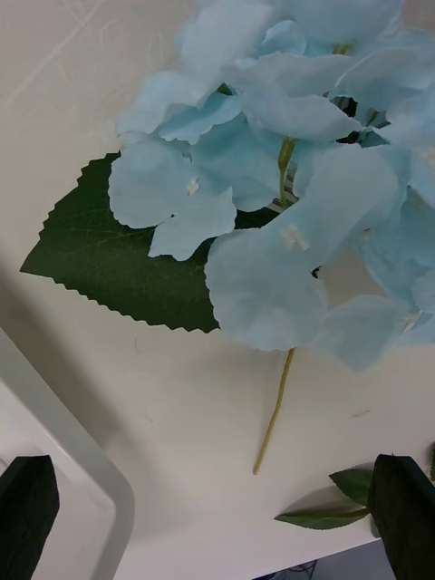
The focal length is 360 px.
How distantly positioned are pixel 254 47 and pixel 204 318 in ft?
0.281

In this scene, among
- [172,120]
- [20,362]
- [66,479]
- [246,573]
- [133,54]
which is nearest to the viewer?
[172,120]

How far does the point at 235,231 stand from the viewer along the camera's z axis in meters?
0.109

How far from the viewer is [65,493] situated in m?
0.230

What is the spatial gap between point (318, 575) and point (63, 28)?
7.453ft

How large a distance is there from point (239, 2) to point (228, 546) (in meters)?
0.372

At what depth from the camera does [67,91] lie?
0.161 metres

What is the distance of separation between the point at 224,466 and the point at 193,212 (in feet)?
0.720

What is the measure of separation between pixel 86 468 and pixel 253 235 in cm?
18.0

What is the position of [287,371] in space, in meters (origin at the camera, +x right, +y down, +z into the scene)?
(0.047, 0.053, 0.231)

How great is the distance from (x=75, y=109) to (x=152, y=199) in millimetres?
84

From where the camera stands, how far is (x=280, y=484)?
277 mm

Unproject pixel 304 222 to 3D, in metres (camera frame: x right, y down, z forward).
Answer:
(0.024, -0.018, 0.096)

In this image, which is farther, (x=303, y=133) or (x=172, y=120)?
(x=172, y=120)

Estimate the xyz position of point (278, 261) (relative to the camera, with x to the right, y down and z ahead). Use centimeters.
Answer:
(1.8, -0.8, 10.1)

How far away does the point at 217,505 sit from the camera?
284 mm

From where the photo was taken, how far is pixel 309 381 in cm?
23.5

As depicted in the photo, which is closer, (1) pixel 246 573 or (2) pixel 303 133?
(2) pixel 303 133

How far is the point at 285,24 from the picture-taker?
10.4 centimetres

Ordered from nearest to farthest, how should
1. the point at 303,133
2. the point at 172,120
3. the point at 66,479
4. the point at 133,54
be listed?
the point at 303,133 < the point at 172,120 < the point at 133,54 < the point at 66,479

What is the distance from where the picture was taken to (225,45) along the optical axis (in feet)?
0.339

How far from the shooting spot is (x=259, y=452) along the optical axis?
0.261 meters

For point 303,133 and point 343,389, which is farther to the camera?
point 343,389
